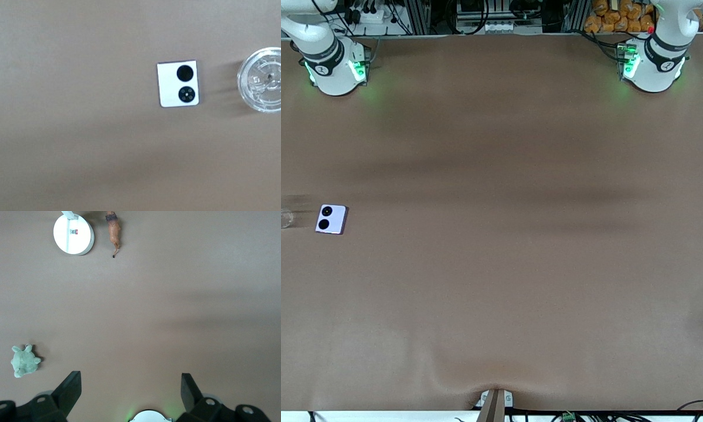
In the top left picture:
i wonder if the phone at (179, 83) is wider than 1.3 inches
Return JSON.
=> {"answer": true}
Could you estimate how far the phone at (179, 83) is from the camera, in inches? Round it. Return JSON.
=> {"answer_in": 25}
